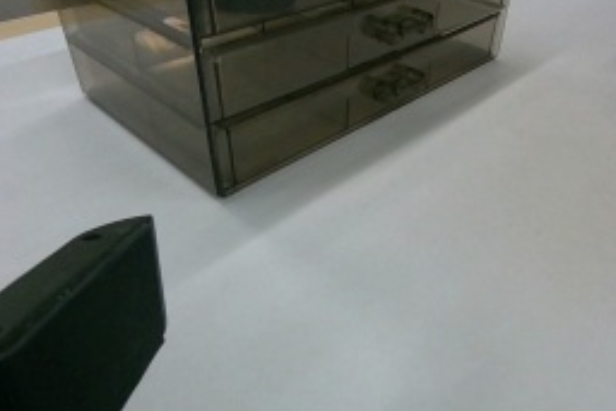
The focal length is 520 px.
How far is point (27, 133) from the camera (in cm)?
26.6
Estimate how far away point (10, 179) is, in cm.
23.5
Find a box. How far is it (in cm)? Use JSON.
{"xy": [268, 20], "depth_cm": 20.7}
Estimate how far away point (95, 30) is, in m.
0.243
